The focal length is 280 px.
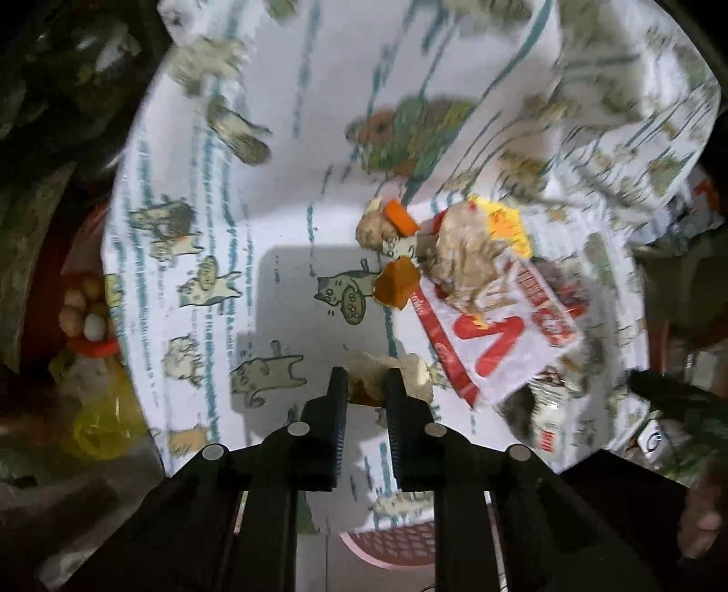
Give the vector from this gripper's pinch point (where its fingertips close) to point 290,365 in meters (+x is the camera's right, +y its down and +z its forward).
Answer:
(-0.047, 0.006, 0.046)

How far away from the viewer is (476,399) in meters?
0.17

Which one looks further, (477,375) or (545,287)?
(545,287)

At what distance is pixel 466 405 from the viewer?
0.18 metres

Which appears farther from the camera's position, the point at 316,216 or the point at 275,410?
the point at 316,216

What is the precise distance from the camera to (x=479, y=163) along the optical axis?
188 mm

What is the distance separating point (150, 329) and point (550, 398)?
316mm

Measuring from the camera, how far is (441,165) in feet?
0.55

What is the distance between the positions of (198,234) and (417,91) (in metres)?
0.17

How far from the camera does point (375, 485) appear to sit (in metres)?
0.16

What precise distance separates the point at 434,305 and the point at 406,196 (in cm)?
8.5

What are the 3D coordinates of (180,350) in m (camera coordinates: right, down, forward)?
(-0.129, 0.033, 0.166)

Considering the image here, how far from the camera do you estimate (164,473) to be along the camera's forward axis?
0.464 ft

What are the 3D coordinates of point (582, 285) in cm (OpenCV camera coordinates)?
(23.7, -1.9, 23.2)

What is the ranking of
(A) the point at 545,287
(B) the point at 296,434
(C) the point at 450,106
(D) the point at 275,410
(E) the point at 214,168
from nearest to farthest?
(B) the point at 296,434 → (C) the point at 450,106 → (E) the point at 214,168 → (D) the point at 275,410 → (A) the point at 545,287

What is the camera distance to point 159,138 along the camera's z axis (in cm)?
10.3

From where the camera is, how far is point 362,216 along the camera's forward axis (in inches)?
7.89

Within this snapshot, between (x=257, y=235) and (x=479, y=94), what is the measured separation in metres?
0.17

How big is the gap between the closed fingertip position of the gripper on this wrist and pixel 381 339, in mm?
61

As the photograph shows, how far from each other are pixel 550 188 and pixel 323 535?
1.147ft

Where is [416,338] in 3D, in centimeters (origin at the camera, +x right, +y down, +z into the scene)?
(3.8, 2.5, 19.4)

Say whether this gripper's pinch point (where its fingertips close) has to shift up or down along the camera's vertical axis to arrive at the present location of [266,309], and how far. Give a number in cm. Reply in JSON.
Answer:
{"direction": "up", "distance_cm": 3.0}

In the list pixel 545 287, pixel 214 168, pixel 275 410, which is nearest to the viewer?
pixel 214 168

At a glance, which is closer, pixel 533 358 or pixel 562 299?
pixel 533 358

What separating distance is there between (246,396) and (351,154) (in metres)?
0.16

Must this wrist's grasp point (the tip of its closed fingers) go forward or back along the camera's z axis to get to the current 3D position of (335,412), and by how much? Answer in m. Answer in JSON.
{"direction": "back", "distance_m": 0.050}

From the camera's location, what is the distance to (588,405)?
0.20 metres
